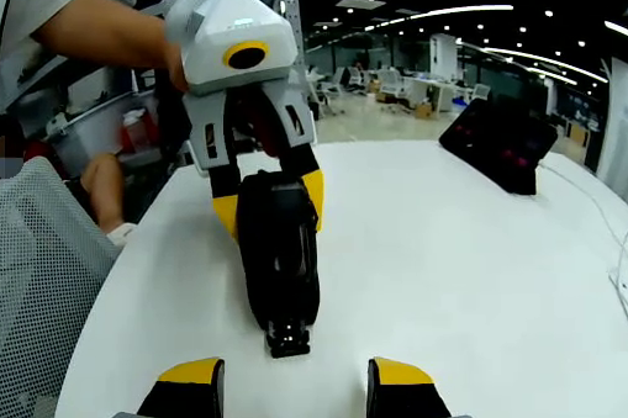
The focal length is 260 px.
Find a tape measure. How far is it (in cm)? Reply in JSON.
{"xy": [278, 252], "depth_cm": 15.2}
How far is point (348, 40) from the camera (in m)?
4.29
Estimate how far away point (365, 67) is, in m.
4.46
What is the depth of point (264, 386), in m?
0.14
